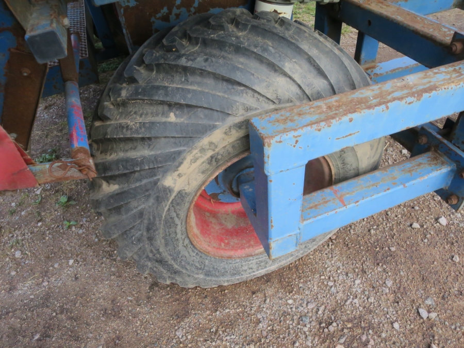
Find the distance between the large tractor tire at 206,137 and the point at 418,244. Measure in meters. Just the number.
1.407
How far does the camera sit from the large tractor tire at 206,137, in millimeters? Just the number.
1728
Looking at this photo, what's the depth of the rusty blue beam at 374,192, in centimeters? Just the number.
186.1
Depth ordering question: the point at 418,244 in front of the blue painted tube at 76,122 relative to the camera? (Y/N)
N.
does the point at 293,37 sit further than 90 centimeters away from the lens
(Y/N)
Y.
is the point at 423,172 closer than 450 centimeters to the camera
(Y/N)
Y.
